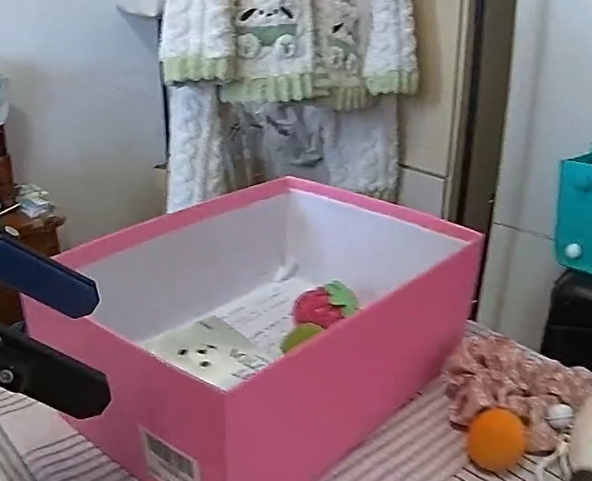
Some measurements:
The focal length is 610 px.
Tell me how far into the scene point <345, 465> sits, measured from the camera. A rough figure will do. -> approximately 38 centimeters
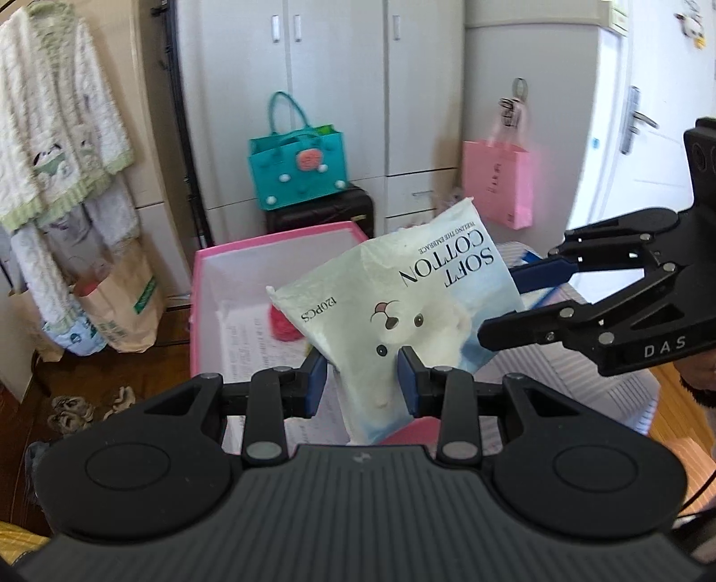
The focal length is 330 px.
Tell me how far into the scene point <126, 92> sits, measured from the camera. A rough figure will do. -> approximately 81 centimeters
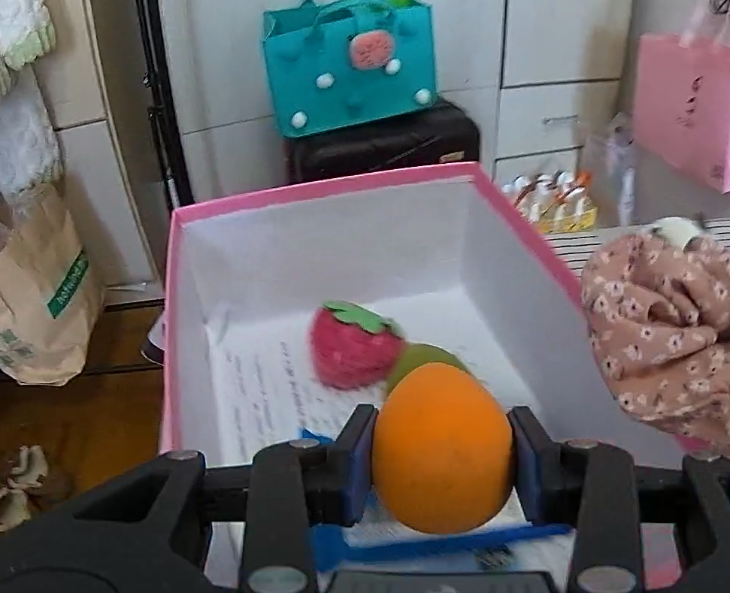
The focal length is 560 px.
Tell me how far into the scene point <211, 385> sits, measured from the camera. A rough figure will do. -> approximately 35 centimeters
